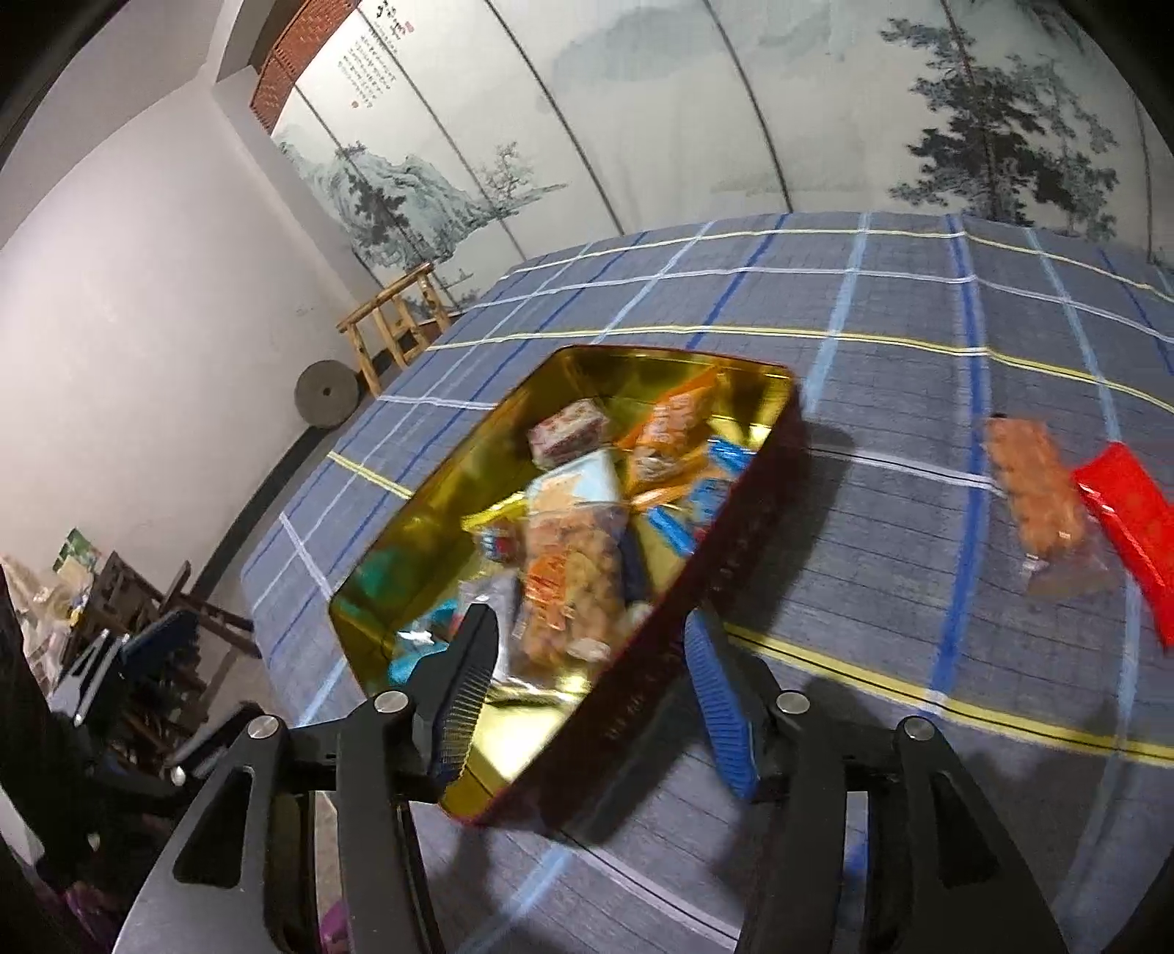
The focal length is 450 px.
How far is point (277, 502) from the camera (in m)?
2.52
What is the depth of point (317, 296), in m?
2.45
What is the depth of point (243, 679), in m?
1.46
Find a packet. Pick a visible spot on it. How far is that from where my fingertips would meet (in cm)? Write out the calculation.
Where the fingertips would meet: pixel (592, 622), depth ≈ 12.9 cm
Packet: pixel (674, 425), depth ≈ 22.1 cm
Ahead = object depth - fingertip depth = 22.1 - 12.9 = 9.2 cm
Right of the fingertips ≈ 4.2 cm
Down from the fingertips ≈ -7.2 cm
Total distance = sqrt(ahead^2 + right^2 + down^2) = sqrt(9.2^2 + 4.2^2 + (-7.2)^2) = 12.4 cm
